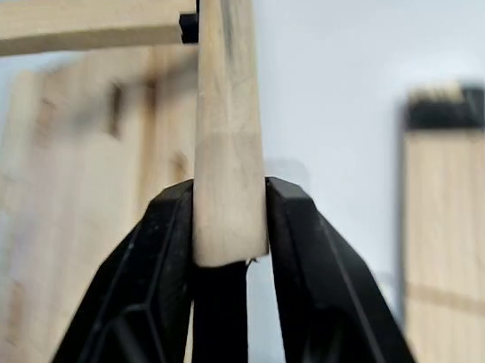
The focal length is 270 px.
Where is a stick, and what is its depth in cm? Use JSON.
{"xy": [230, 231], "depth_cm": 8.1}
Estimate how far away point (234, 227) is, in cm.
8.1
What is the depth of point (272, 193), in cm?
8.4
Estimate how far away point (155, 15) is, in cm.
12.8
